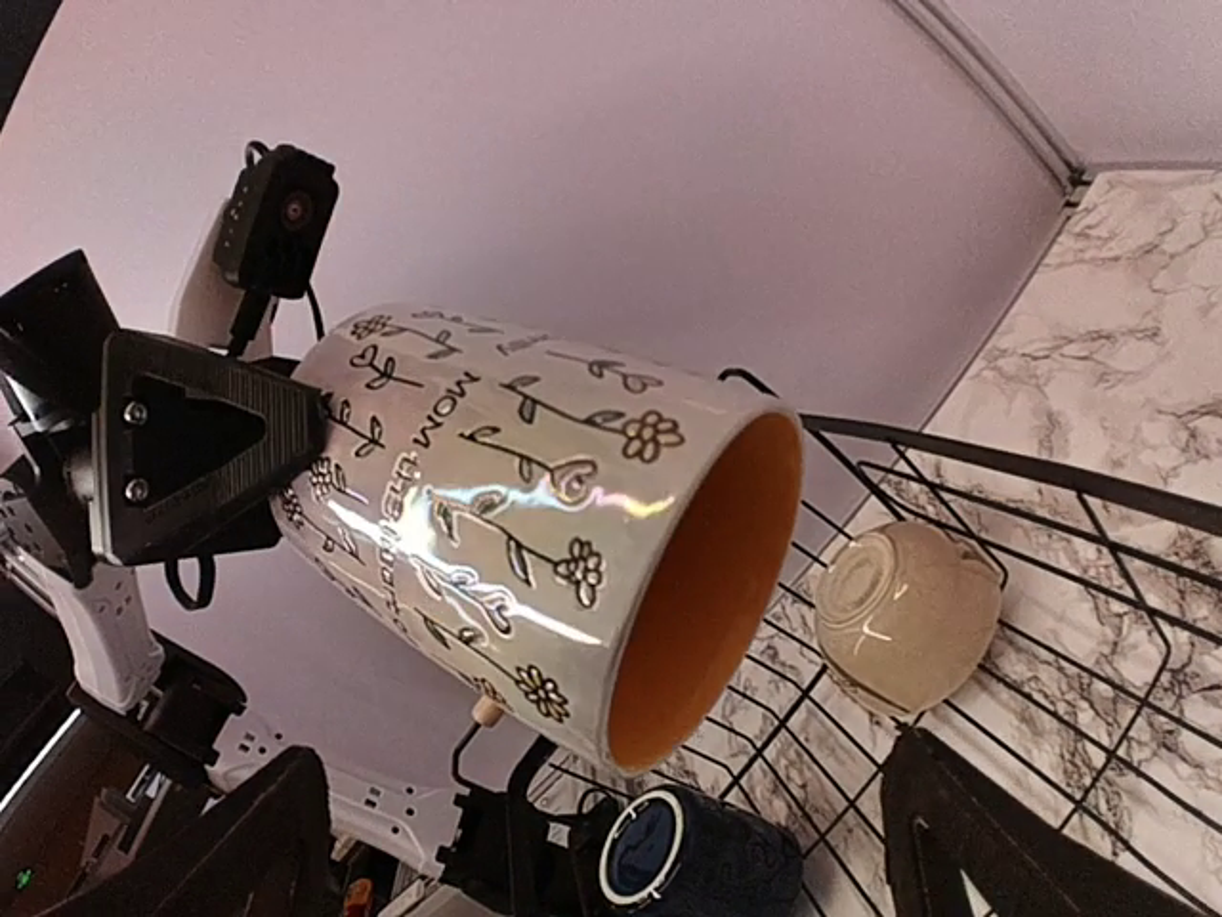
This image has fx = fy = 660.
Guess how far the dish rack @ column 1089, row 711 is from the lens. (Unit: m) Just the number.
0.242
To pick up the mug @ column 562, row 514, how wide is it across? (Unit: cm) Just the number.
7.1
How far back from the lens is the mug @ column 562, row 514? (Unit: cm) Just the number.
10.7
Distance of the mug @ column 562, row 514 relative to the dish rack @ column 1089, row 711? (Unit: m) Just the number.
0.305
